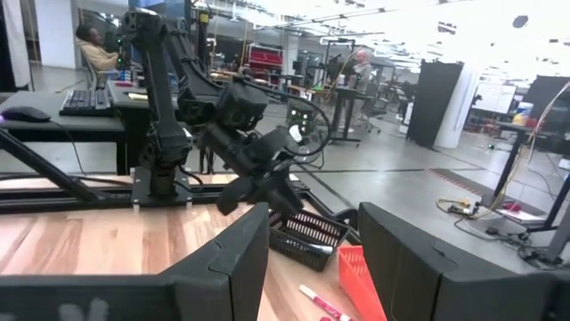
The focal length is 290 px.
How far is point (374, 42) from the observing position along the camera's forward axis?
5.07m

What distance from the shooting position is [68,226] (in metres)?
0.53

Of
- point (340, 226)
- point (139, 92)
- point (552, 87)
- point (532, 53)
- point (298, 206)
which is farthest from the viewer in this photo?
point (532, 53)

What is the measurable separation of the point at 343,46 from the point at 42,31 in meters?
4.43

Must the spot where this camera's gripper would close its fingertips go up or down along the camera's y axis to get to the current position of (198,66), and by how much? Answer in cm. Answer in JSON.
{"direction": "up", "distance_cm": 19.8}

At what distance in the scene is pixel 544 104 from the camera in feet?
8.55

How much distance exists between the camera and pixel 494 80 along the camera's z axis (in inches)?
188.51

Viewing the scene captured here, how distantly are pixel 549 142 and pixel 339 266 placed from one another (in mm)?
3096

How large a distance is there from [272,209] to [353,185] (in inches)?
117.74

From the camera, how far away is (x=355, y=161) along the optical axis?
413.9 cm

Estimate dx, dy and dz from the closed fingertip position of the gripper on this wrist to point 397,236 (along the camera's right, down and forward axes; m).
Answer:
(0.019, 0.001, -0.034)

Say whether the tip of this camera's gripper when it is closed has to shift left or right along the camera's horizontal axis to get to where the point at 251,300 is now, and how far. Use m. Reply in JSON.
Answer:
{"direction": "left", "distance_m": 0.020}

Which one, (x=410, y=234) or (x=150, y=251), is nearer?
(x=410, y=234)

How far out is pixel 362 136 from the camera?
5.54 metres

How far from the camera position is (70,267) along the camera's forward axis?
0.43 meters

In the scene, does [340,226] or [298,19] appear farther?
[298,19]

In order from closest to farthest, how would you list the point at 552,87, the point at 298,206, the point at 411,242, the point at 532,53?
the point at 411,242 < the point at 298,206 < the point at 552,87 < the point at 532,53

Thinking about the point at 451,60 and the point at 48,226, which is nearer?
the point at 48,226

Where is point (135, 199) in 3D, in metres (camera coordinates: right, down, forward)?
(-0.318, 0.079, 0.609)

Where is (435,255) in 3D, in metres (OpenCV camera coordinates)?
(0.034, 0.021, 0.065)

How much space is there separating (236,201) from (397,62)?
17.933ft

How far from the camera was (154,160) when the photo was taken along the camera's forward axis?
59.8 centimetres

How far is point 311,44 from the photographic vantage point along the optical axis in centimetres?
484.0

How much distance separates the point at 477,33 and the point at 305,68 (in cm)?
287.7

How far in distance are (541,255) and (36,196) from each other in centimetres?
332.2

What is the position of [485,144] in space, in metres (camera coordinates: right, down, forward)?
(3.541, -0.313, 5.081)

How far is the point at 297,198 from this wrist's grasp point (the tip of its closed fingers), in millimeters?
385
